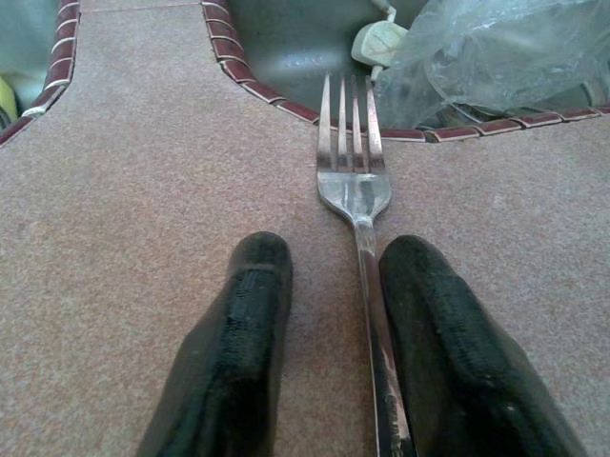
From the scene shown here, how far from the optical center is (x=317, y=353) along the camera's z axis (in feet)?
0.294

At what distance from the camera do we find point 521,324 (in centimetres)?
9.6

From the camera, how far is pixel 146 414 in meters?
0.080

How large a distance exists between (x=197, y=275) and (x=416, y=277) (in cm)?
5.6

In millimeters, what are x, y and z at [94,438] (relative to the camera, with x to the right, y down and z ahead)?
(-43, 44, 78)

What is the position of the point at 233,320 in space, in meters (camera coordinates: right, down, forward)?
(-0.013, 0.017, 0.069)

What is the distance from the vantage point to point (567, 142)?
0.460ft

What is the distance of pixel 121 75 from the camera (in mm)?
157

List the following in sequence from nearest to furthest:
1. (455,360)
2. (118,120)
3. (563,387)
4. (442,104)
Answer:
(455,360) < (563,387) < (118,120) < (442,104)

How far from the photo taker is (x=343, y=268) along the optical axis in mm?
104

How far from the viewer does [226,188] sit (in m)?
0.120

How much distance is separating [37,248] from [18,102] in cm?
35.1

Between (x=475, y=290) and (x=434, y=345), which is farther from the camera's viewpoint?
(x=475, y=290)

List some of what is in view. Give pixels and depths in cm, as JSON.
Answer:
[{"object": "fork", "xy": [355, 181], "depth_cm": 12.3}]

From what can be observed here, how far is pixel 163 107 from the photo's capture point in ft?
0.475

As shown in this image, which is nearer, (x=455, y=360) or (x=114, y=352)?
(x=455, y=360)

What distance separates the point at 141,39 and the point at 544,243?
18.3cm

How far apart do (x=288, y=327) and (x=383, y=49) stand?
1.296ft
